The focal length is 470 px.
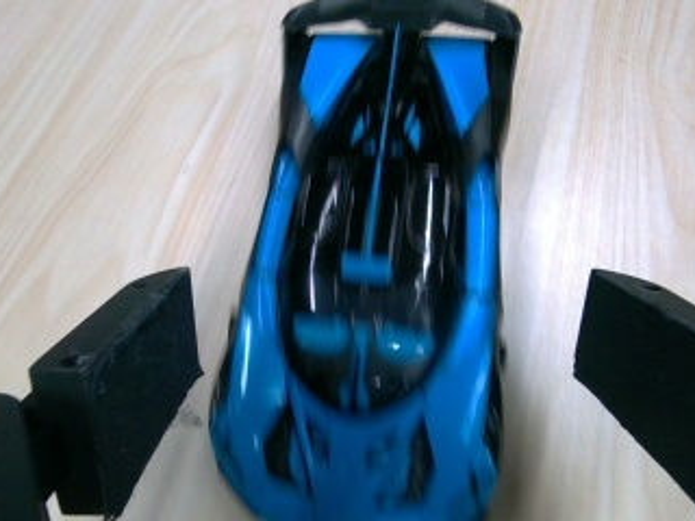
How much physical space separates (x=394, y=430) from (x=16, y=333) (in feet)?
0.40

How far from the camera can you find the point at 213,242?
15.1 centimetres

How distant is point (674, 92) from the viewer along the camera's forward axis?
0.512ft

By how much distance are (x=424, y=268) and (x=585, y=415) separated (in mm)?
59

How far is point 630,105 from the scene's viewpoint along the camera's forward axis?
0.16 m

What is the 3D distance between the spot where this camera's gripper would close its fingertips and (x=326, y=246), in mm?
19

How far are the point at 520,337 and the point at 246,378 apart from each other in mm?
75

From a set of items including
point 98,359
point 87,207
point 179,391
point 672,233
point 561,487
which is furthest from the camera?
point 87,207

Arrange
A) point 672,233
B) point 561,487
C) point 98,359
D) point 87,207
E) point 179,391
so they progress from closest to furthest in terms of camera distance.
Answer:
point 98,359 < point 179,391 < point 561,487 < point 672,233 < point 87,207

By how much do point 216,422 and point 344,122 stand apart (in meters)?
0.08

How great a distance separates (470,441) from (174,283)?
0.07 m

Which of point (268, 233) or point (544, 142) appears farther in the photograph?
point (544, 142)

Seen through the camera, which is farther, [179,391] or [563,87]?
[563,87]

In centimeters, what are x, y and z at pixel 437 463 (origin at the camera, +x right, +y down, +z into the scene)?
(2.0, 4.4, 10.3)

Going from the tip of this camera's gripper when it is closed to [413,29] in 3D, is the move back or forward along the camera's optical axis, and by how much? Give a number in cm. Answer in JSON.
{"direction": "forward", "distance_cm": 1.8}

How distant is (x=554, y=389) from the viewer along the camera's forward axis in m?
0.13

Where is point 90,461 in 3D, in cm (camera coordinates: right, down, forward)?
(-3.6, 2.8, 6.4)

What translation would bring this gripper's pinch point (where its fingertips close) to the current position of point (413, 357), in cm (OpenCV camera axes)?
(0.6, 1.5, -0.5)

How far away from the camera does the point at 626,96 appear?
15.7 centimetres

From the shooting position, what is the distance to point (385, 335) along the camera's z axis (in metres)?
0.11

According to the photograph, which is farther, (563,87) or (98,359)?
(563,87)

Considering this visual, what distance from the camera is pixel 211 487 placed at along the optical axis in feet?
0.41

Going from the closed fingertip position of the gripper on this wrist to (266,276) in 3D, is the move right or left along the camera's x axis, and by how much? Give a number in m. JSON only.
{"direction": "left", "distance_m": 0.029}

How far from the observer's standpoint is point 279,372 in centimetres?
11.0

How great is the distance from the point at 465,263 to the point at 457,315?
13mm

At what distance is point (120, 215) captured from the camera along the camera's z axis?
0.16 meters

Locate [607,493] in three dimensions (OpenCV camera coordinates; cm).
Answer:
(6.4, 5.8, 11.6)
